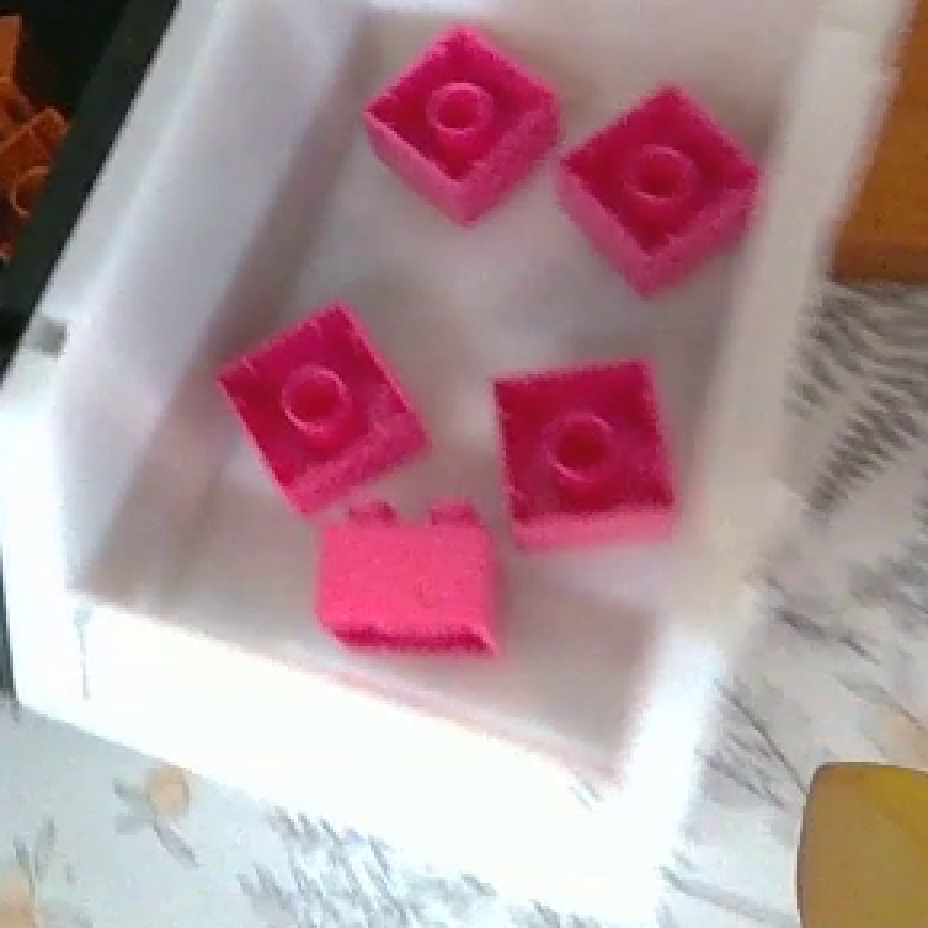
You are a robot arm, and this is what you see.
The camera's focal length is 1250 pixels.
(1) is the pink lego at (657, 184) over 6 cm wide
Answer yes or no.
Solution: No.
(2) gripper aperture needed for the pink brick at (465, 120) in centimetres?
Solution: Something like 3.5 cm.
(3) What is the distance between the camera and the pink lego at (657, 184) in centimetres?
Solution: Estimated at 26.0 cm.
